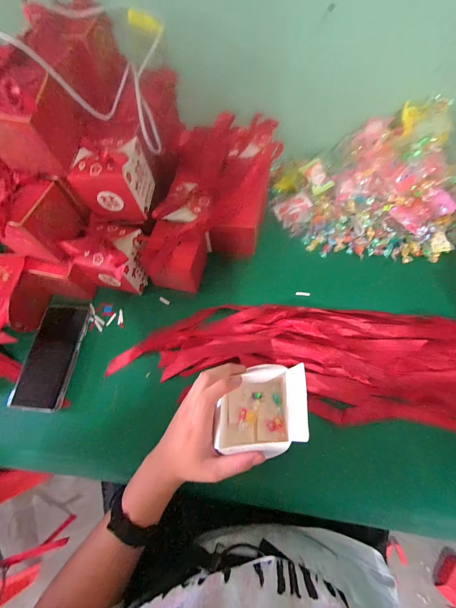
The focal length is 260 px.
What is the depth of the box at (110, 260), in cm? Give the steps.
Opposite edges: (61, 243), (141, 243)
True size ≈ 13.4 cm
Size in the image = 141 - 61 = 80 px
Distance from the camera = focal length × true size / size in the image = 260 × 13.4 / 80 = 43.5 cm
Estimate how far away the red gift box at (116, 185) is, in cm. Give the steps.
Opposite edges: (67, 179), (155, 180)
True size ≈ 13.4 cm
Size in the image = √((155 - 67)² + (180 - 179)²) = 88 px
Distance from the camera = focal length × true size / size in the image = 260 × 13.4 / 88 = 39.6 cm
